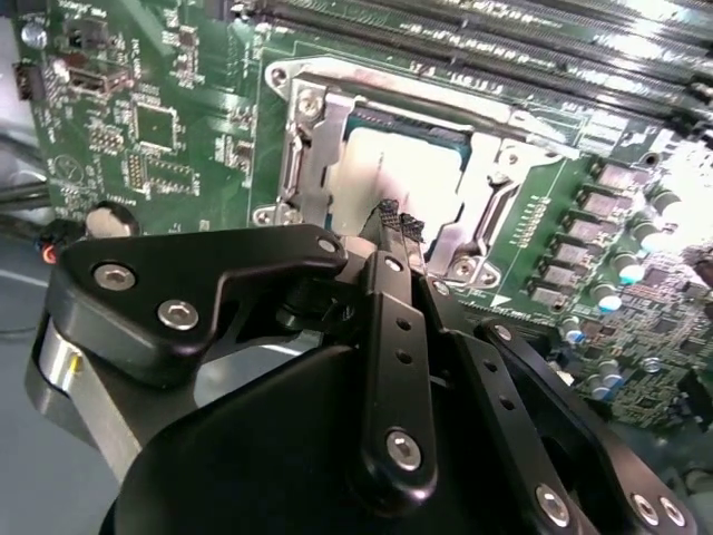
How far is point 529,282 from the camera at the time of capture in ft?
0.582

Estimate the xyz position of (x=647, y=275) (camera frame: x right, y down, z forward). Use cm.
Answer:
(11.2, 0.4, 16.7)

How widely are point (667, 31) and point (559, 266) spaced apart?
3.11 inches

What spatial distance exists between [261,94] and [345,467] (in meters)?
0.128

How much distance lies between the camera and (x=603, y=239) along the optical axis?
161mm

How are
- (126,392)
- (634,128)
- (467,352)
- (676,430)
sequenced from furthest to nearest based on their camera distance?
(676,430), (634,128), (467,352), (126,392)

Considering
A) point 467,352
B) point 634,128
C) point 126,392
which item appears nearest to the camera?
point 126,392

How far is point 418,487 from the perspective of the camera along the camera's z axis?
59mm

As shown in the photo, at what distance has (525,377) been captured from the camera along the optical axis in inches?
4.12

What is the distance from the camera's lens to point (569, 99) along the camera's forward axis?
0.136 metres

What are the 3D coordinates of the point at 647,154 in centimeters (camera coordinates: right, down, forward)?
(9.6, -3.6, 14.3)

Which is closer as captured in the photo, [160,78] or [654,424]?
[160,78]

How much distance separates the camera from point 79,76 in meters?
0.144

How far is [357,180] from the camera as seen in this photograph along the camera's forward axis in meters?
0.156

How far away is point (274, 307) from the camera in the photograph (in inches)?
4.21

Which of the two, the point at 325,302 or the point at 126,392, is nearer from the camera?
the point at 126,392

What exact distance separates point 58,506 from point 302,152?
0.142 metres

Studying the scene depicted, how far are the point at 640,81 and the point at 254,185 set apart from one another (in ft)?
0.436

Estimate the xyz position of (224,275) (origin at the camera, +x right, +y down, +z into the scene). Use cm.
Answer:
(-2.5, 0.2, 8.5)

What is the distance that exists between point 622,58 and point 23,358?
0.793 ft

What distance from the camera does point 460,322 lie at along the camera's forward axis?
112 millimetres

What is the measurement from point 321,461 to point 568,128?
0.425 ft

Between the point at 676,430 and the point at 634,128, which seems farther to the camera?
the point at 676,430
